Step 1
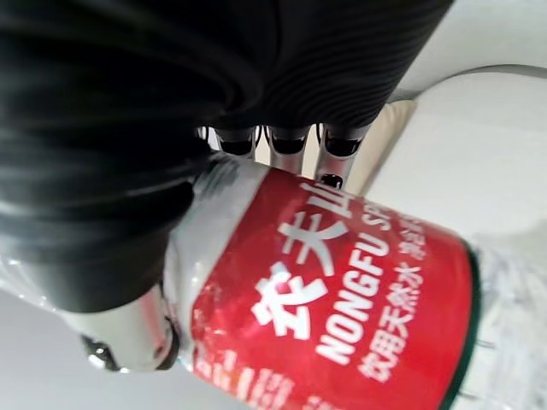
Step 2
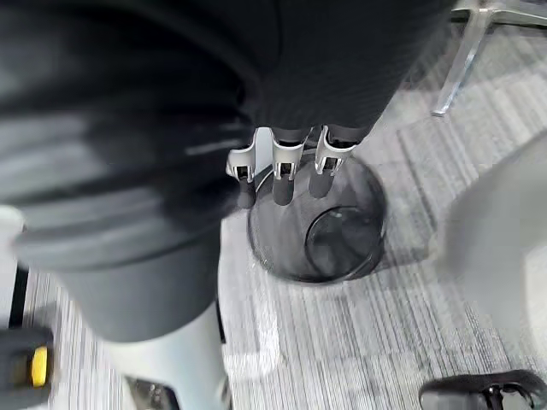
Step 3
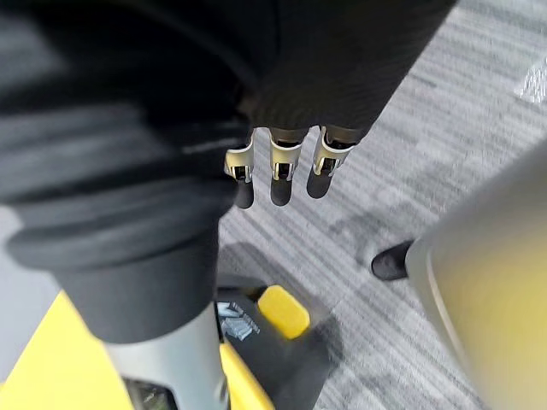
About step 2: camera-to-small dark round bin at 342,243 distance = 23.7in.
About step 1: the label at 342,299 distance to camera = 2.8in.
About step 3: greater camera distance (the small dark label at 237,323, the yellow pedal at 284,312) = The yellow pedal.
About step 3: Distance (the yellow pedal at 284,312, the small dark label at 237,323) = 8.3in.
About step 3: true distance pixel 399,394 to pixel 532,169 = 22.2in.
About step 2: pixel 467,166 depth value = 20.4in.
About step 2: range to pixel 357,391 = 20.3in.
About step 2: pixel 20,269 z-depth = 47.5in.
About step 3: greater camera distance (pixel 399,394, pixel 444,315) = Pixel 399,394.
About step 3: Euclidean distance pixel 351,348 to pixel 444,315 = 19.3in.
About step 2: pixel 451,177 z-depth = 20.7in.
